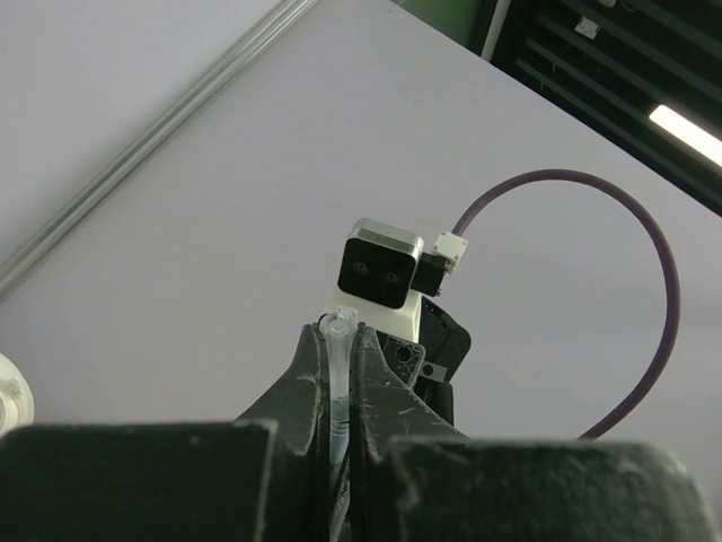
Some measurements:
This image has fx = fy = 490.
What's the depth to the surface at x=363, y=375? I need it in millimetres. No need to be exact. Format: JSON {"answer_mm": 99}
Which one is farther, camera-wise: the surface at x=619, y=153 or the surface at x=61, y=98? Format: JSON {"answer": "surface at x=619, y=153"}
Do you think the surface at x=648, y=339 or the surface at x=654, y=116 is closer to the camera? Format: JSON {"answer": "surface at x=648, y=339"}
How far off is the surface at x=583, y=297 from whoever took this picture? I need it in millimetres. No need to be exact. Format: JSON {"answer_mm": 750}
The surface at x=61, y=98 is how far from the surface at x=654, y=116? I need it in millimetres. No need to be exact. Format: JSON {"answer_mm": 2216}
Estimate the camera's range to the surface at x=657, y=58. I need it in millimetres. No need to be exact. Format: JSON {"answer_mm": 1943}
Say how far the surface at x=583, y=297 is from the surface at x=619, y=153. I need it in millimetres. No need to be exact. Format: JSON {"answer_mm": 248}
